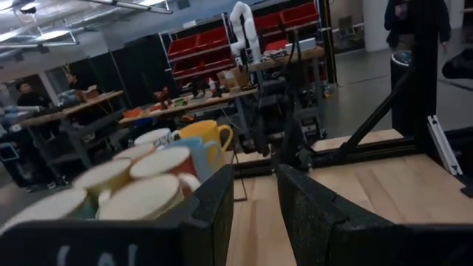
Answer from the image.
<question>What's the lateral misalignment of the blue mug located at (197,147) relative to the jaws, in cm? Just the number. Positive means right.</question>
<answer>-8.8</answer>
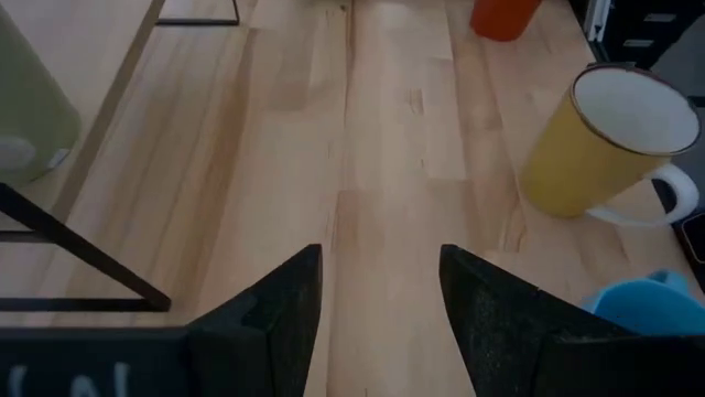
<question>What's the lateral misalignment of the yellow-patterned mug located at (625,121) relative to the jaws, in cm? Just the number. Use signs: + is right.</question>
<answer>19.3</answer>
